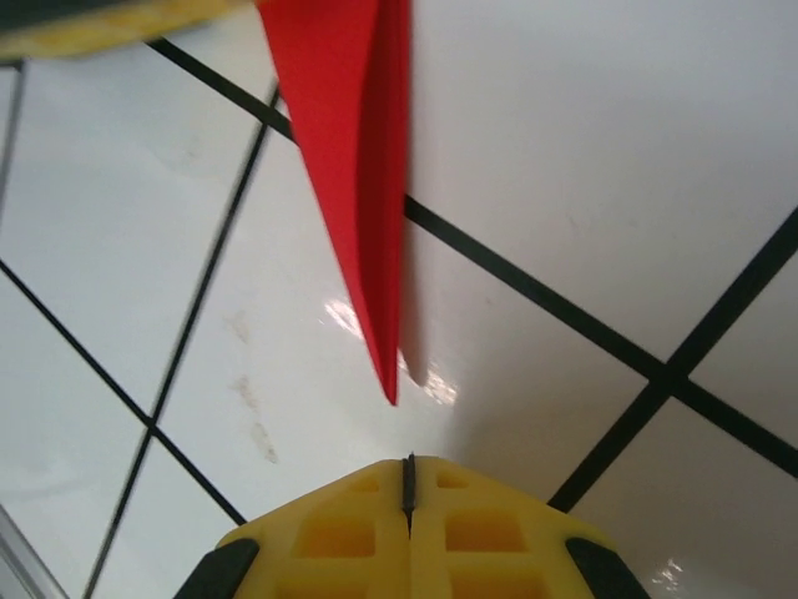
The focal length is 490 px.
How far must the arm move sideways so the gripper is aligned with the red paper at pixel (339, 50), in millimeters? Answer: 14 millimeters left
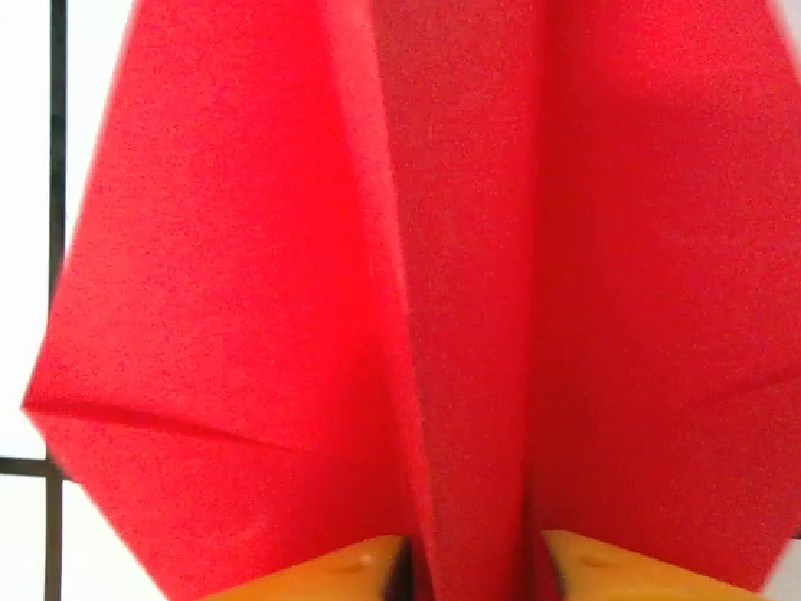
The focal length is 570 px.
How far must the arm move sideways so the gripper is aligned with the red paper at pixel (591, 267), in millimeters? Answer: 19 millimeters right
